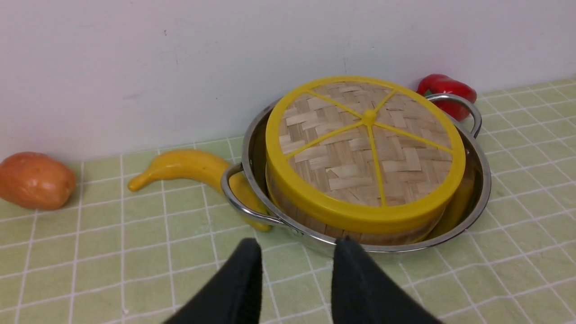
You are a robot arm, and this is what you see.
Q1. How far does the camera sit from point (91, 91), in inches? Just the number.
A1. 18.6

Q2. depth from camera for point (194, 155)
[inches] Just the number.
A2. 19.7

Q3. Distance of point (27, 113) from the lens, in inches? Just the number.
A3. 18.4

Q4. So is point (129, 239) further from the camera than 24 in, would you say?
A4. no

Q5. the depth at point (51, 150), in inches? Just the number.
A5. 20.1

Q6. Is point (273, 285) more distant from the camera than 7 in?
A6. yes

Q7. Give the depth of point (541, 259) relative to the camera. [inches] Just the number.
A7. 18.0

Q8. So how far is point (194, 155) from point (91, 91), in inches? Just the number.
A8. 5.4

